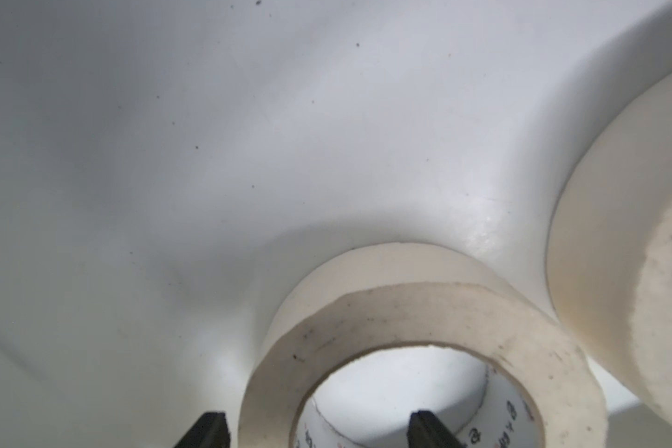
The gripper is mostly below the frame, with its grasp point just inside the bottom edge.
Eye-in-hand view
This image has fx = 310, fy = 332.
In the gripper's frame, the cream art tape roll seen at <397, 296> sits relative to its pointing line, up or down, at 4 cm up.
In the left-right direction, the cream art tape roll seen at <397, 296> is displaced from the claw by 2 cm right.
